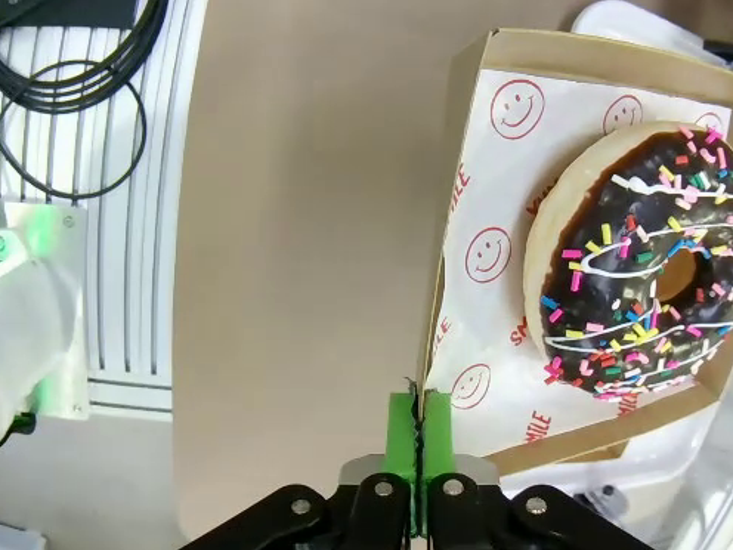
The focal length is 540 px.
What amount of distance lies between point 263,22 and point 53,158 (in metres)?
0.273

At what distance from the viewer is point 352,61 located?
0.344m

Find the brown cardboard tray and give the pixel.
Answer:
(485, 164)

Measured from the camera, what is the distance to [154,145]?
47.2 cm

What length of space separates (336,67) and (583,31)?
178 mm

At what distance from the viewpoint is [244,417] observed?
0.418 m

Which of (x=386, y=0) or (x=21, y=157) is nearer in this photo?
(x=386, y=0)

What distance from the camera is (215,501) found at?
0.441m

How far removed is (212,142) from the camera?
1.131 ft

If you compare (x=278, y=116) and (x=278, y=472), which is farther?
(x=278, y=472)

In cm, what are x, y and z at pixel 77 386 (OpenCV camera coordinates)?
(-31.6, 11.9, 51.7)

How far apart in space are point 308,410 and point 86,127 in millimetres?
333

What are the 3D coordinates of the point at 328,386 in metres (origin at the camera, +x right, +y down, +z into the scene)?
(-0.031, 0.089, 0.423)

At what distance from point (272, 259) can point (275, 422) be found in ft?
0.456

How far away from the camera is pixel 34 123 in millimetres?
435

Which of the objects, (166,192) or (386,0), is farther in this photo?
(166,192)

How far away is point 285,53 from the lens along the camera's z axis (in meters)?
0.334

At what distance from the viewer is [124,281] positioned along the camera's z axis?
50.9 cm
